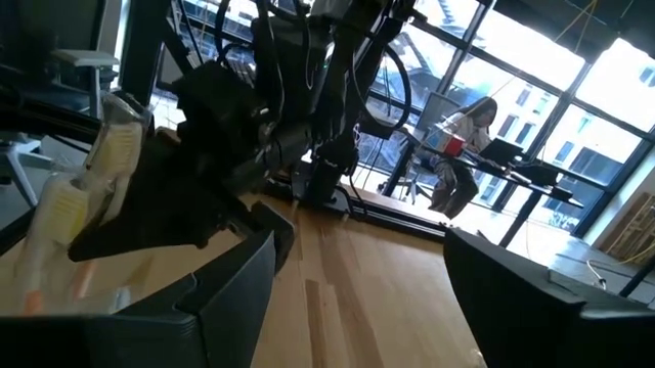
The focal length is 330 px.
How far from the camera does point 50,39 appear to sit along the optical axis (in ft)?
4.796

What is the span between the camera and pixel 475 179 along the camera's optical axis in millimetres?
3302

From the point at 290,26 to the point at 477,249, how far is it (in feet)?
0.752

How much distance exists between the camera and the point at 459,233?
0.322 ft

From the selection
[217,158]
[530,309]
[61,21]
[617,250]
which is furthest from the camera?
[617,250]

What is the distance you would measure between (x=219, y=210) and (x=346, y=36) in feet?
0.835

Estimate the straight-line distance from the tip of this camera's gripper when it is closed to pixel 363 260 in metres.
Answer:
0.470

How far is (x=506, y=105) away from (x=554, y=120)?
640mm

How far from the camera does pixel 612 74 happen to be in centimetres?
359.8

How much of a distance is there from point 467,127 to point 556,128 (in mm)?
1747

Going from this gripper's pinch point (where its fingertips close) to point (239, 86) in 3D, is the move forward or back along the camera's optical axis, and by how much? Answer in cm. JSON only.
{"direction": "forward", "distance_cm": 10.5}

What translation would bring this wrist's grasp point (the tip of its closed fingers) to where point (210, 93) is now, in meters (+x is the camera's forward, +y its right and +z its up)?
(0.097, -0.088, 0.075)

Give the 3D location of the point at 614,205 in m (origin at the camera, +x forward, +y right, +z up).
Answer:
(4.273, 3.657, -0.290)

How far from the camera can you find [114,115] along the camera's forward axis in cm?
17.0

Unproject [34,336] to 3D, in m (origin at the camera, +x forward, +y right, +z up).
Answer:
(0.034, -0.031, -0.016)

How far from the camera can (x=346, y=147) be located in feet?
1.979

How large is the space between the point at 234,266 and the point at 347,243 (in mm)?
525

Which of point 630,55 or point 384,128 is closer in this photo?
point 384,128

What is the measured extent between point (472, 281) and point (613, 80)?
15.826 feet

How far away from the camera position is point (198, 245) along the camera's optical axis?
0.774 feet

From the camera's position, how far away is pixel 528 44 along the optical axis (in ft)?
11.345

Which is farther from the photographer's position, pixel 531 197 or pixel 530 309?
pixel 531 197

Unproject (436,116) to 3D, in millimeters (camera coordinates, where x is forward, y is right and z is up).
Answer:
(3471, 1075, 712)

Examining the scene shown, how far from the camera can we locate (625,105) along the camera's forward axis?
12.338 feet

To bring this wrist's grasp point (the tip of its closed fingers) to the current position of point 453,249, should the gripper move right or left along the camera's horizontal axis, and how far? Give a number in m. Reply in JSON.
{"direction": "right", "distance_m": 0.026}

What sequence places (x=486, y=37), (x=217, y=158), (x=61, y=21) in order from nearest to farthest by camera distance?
(x=217, y=158)
(x=61, y=21)
(x=486, y=37)

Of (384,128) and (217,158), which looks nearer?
(217,158)
